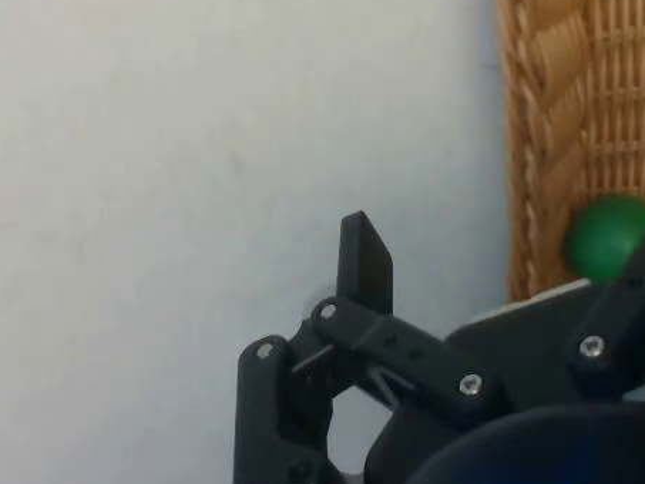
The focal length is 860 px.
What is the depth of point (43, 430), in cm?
50.7
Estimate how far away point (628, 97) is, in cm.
37.0
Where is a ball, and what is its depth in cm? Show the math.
Position in the image: (610, 238)
Endpoints: (576, 273), (632, 197)
Size in the image = √((632 − 576)² + (273 − 197)²) = 94 px
Real size ≈ 4.1 cm
Depth = focal length × real size / size in the image = 860 × 4.1 / 94 = 37.5 cm
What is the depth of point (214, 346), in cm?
46.8
